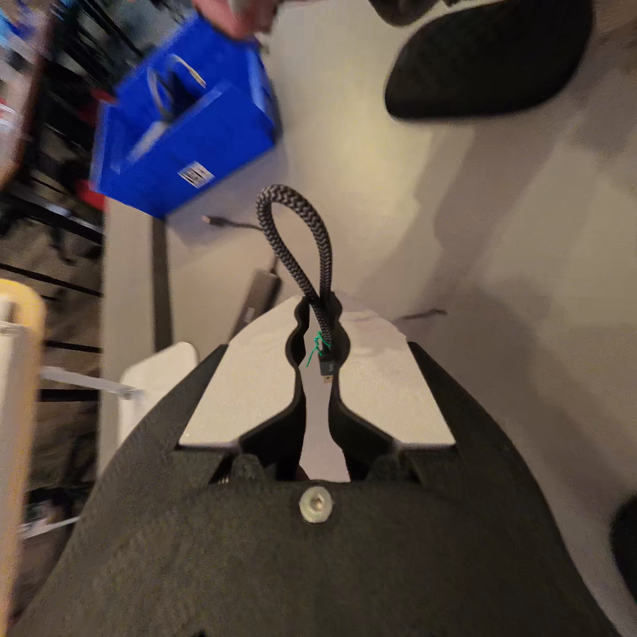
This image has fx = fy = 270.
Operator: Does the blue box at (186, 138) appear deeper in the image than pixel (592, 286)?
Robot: yes
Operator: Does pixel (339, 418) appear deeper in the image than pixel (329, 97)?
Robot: no
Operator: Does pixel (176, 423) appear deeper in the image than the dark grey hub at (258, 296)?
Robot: no
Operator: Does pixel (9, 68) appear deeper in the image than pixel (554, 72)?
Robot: yes
